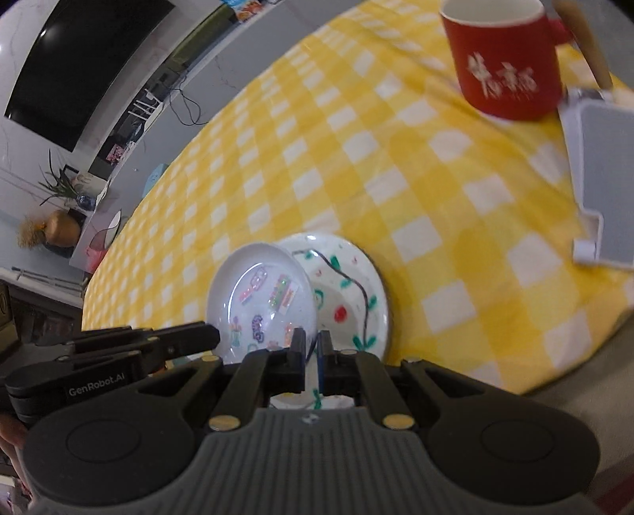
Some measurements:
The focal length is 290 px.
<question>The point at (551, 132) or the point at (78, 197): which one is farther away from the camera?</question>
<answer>the point at (78, 197)</answer>
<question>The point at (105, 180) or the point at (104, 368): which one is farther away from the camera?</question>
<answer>the point at (105, 180)</answer>
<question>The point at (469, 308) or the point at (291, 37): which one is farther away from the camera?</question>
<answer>the point at (291, 37)</answer>
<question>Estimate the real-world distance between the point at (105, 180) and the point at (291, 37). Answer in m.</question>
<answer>1.666 meters</answer>
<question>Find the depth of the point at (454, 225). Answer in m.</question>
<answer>0.189 meters</answer>
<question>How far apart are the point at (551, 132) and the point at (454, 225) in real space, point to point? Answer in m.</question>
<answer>0.115 meters</answer>
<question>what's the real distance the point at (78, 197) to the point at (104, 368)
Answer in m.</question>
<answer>2.397 meters</answer>
